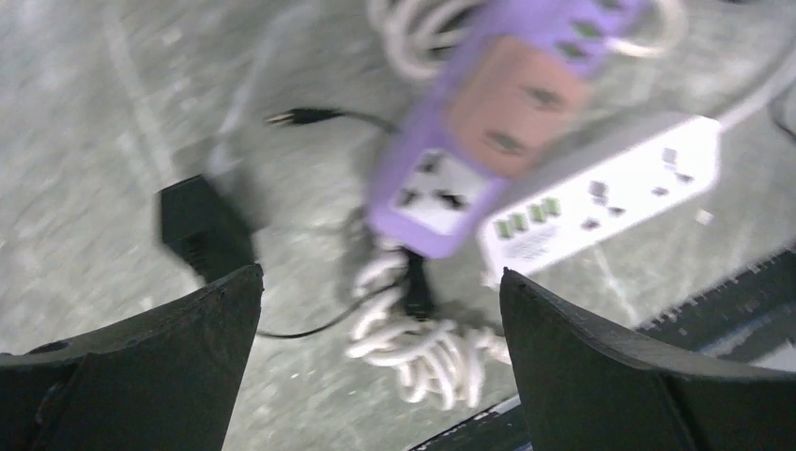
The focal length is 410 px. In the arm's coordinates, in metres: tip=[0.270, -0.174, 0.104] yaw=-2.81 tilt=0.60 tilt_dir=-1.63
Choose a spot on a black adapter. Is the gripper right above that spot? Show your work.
Black adapter: pixel (206, 230)
Where the gripper would land: (345, 205)
Offset right in the picture ≈ -0.066 m
Offset up in the picture ≈ 0.007 m (as if seen from straight overhead; perspective puts the point's pixel below the landing spot)
Picture right, in the arm's axes = (cos(yaw), sin(yaw)) = (cos(-2.81), sin(-2.81)) = (-0.946, -0.326)
Picture up, in the arm's axes = (-sin(yaw), cos(yaw)) = (0.326, -0.946)
Move = offset right · picture right + offset up · picture up = -0.066 · (-0.946, -0.326) + 0.007 · (0.326, -0.946) = (0.065, 0.015) m
Target = tip + move = (0.270, -0.174) + (0.065, 0.015) = (0.335, -0.159) m
Distance to move = √(0.065² + 0.015²) = 0.067 m
Lined up (within 0.02 m)? 0.067 ≥ 0.02, so no
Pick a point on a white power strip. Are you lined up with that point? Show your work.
White power strip: pixel (592, 193)
Where the gripper would land: (345, 205)
Offset right in the picture ≈ 0.141 m
Offset up in the picture ≈ 0.008 m
Picture right, in the arm's axes = (cos(yaw), sin(yaw)) = (cos(-2.81), sin(-2.81)) = (-0.946, -0.326)
Picture up, in the arm's axes = (-sin(yaw), cos(yaw)) = (0.326, -0.946)
Move = offset right · picture right + offset up · picture up = 0.141 · (-0.946, -0.326) + 0.008 · (0.326, -0.946) = (-0.131, -0.054) m
Target = tip + move = (0.270, -0.174) + (-0.131, -0.054) = (0.139, -0.228) m
Distance to move = √((-0.131)² + (-0.054)²) = 0.142 m
Lined up (within 0.02 m)? 0.142 ≥ 0.02, so no
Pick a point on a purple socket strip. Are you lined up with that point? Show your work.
Purple socket strip: pixel (507, 93)
Where the gripper would land: (345, 205)
Offset right in the picture ≈ 0.039 m
Offset up in the picture ≈ 0.064 m
Picture right, in the arm's axes = (cos(yaw), sin(yaw)) = (cos(-2.81), sin(-2.81)) = (-0.946, -0.326)
Picture up, in the arm's axes = (-sin(yaw), cos(yaw)) = (0.326, -0.946)
Move = offset right · picture right + offset up · picture up = 0.039 · (-0.946, -0.326) + 0.064 · (0.326, -0.946) = (-0.016, -0.073) m
Target = tip + move = (0.270, -0.174) + (-0.016, -0.073) = (0.254, -0.247) m
Distance to move = √((-0.016)² + (-0.073)²) = 0.075 m
Lined up (within 0.02 m)? 0.075 ≥ 0.02, so no
